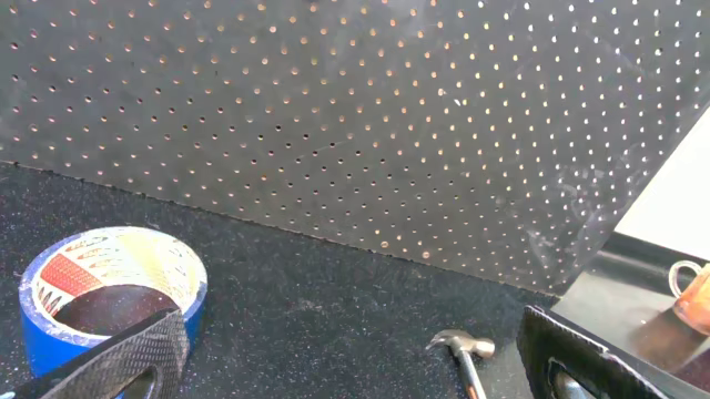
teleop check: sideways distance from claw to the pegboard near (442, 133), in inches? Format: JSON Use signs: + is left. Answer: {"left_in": -3.1}
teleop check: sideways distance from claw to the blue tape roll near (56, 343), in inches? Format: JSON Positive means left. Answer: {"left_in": 5.5}
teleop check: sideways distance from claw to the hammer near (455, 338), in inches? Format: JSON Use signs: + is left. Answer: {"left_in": -3.4}
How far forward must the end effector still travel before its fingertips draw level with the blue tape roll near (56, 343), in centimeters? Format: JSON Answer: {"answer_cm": 4.2}
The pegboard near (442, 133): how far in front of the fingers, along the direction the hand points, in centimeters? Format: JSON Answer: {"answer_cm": 25.9}
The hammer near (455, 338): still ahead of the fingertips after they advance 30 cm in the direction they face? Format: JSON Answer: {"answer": false}
